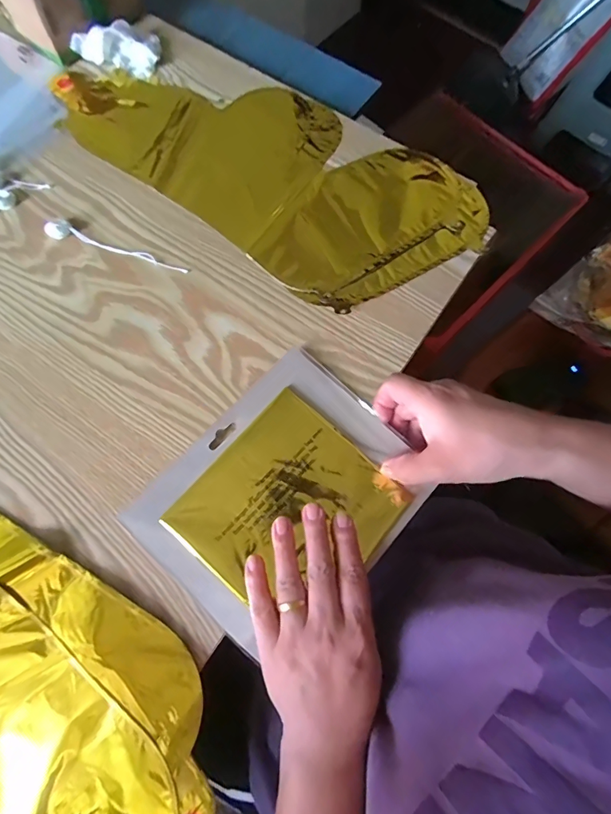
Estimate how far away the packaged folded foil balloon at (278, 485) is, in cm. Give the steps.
Opposite edges: (189, 594), (376, 413)
Actual size ≈ 20.1 cm
Size in pixels = sqrt((376 - 189)^2 + (594 - 413)^2) = 260 px
Focal length ≈ 420 px
Distance from the camera = focal length * actual size / size in pixels = 420 * 20.1 / 260 = 32.5 cm
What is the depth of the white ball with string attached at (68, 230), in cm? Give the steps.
Opposite edges: (43, 231), (188, 269)
Actual size ≈ 13.8 cm
Size in pixels = sqrt((188 - 43)^2 + (269 - 231)^2) = 150 px
Distance from the camera = focal length * actual size / size in pixels = 420 * 13.8 / 150 = 38.6 cm
